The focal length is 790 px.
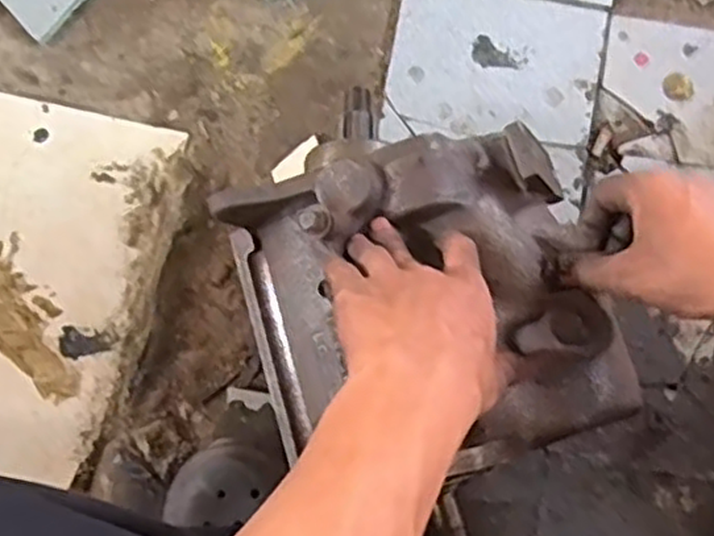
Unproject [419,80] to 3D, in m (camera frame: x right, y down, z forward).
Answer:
(0.057, -0.170, 0.718)

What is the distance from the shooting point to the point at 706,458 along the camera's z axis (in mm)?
654

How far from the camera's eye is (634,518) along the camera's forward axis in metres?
0.64

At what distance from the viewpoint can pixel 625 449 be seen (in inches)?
25.58

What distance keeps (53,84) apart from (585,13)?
0.50 meters

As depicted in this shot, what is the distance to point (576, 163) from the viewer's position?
2.311ft

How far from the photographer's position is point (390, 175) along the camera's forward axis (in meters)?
0.49

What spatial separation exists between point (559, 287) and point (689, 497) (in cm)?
28.1

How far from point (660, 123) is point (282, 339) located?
41.0 cm

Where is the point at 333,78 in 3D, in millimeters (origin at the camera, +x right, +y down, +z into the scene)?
(-21, -175, 730)

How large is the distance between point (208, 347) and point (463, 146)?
29.7cm

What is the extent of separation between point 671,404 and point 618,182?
0.31m

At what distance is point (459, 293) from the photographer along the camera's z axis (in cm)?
39.0

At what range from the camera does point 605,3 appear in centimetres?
73.0

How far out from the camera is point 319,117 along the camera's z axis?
0.72 m

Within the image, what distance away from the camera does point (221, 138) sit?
28.71 inches

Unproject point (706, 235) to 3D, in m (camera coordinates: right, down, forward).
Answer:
(0.168, -0.016, 0.379)

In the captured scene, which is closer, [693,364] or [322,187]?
[322,187]

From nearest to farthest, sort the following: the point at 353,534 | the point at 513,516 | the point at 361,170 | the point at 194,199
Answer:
the point at 353,534
the point at 361,170
the point at 513,516
the point at 194,199

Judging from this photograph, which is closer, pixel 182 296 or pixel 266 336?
pixel 266 336

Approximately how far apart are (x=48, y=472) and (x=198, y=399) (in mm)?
135

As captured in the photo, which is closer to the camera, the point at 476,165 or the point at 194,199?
the point at 476,165

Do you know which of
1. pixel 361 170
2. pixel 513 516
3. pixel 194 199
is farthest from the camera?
pixel 194 199
